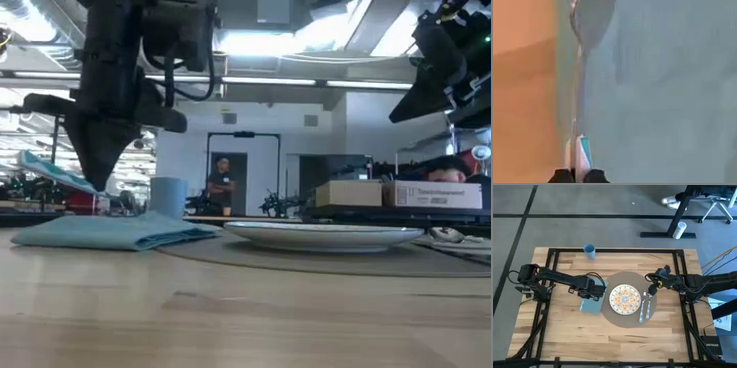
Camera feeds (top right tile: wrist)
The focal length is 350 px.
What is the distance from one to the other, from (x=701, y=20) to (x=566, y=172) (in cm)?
8.8

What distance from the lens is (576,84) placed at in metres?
0.16

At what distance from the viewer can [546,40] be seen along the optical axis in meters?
0.16

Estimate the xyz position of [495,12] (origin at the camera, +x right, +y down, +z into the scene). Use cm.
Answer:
(-5.3, -3.6, 15.4)

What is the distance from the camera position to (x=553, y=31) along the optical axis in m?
0.16

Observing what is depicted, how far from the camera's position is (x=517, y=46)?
156mm

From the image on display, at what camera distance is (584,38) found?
15.4 cm

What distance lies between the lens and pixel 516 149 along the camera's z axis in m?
0.16

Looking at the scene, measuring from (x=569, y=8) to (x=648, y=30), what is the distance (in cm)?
3.4

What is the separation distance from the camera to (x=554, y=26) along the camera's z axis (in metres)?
0.16

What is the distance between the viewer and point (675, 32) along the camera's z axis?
15.4cm

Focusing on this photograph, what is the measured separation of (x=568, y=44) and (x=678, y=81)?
0.160 feet

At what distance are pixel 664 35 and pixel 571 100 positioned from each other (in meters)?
0.05

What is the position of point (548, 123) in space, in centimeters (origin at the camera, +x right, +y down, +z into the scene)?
(-3.1, 1.5, 16.2)

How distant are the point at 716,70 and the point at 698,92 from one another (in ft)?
0.04

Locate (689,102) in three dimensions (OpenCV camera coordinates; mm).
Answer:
(30, 5, 157)

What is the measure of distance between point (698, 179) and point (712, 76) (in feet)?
0.14

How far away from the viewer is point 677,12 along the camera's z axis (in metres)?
0.15
